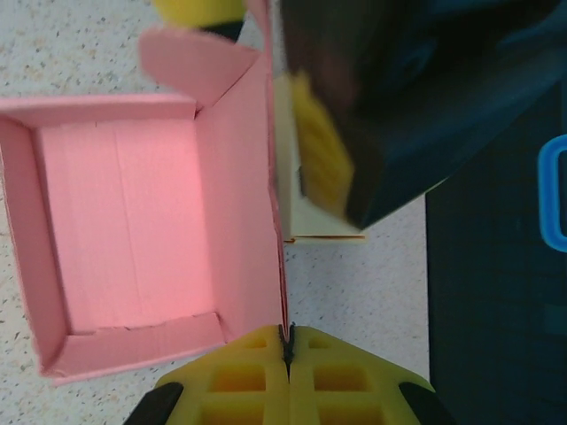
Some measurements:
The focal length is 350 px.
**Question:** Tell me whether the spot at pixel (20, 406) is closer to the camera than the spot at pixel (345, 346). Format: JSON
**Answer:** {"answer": false}

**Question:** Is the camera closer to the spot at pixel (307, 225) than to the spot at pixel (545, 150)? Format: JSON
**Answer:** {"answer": true}

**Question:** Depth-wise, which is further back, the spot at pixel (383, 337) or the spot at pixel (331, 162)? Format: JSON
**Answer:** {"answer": "spot at pixel (383, 337)"}

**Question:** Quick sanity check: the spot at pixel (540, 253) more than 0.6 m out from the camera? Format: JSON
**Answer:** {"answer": false}

